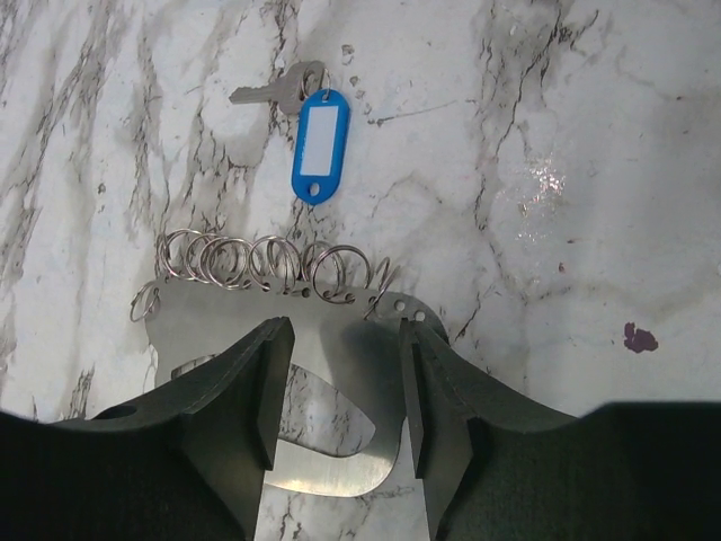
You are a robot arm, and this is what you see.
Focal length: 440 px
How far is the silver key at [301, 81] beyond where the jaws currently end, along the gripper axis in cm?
about 11.1 cm

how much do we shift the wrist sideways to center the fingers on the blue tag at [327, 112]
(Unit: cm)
left by 0.9 cm

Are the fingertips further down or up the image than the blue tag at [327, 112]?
down

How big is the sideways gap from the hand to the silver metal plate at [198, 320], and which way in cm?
left by 7.1 cm

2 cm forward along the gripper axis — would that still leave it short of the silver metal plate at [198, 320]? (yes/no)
yes

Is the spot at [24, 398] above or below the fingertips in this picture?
below

